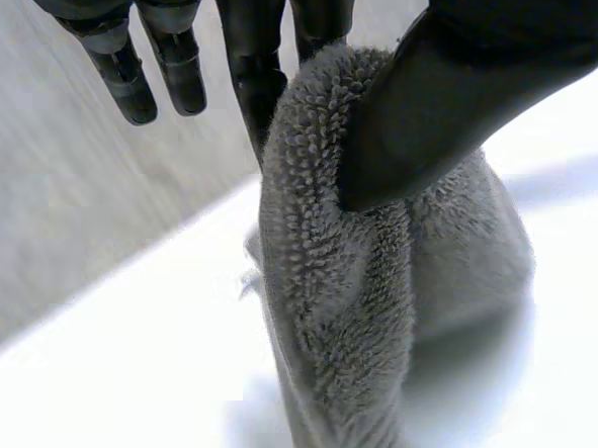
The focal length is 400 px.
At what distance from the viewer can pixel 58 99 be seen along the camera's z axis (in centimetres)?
61.6

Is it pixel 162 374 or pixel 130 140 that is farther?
pixel 130 140

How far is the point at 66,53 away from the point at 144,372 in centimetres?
51.5

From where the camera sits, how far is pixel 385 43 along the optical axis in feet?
3.286

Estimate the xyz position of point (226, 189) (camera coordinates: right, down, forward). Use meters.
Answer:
(-0.143, -0.068, 0.786)

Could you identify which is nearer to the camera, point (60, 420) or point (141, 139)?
point (60, 420)

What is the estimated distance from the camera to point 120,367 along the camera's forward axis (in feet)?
1.328

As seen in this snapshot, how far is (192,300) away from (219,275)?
4.6 cm

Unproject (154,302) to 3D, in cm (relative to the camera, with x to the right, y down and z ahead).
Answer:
(-18.2, 9.9, 50.2)

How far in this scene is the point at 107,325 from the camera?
0.505m

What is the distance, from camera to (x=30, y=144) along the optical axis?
0.602 m

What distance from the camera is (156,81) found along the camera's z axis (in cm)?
69.3

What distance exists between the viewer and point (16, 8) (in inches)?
22.77

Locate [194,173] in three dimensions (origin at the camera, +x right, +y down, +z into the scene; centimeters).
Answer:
(-19.5, -9.5, 74.8)

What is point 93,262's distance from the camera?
0.664 m

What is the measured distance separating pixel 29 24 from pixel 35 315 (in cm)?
43.7

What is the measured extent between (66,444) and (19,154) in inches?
17.48

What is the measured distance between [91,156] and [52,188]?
77 mm

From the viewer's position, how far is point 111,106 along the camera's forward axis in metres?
0.659

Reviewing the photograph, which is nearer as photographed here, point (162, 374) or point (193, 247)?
point (162, 374)

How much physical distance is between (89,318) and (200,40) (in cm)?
51.3
